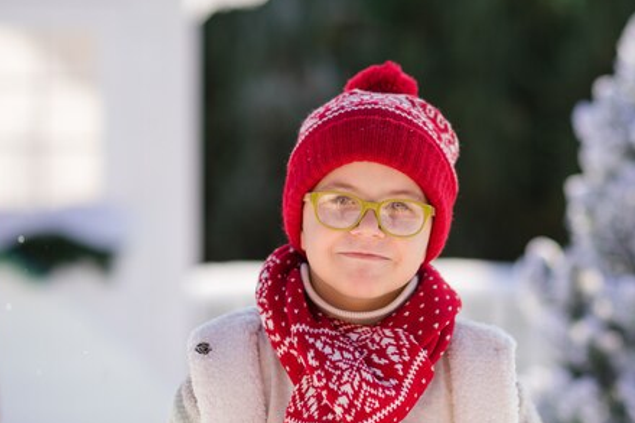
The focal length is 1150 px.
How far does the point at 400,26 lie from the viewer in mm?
13227

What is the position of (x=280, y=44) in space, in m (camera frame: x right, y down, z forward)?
(-0.40, -1.85, 12.88)

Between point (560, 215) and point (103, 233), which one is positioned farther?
point (560, 215)

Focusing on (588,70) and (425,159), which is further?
(588,70)

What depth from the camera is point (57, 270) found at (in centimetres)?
569

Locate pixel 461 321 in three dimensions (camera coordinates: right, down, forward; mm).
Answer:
(257, 196, 2056)

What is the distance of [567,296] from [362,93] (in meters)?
2.04

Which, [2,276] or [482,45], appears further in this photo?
[482,45]

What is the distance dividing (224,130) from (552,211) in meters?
3.78

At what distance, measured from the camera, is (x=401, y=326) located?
75.2 inches

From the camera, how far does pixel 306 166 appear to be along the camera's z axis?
192 cm

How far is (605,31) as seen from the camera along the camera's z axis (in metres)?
12.7

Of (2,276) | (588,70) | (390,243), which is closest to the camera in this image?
(390,243)

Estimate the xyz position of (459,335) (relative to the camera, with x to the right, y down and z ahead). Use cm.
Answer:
(25, 21, 198)

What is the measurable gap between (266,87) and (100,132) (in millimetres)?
6687

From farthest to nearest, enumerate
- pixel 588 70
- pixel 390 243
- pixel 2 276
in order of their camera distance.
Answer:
pixel 588 70
pixel 2 276
pixel 390 243

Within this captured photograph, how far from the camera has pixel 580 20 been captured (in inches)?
506

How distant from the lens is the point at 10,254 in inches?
228

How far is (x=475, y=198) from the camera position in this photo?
13.0 m

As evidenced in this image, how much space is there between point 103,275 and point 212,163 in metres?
7.03

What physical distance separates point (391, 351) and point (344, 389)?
107 mm

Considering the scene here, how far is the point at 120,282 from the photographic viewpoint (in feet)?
19.4

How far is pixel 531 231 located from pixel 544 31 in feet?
7.59
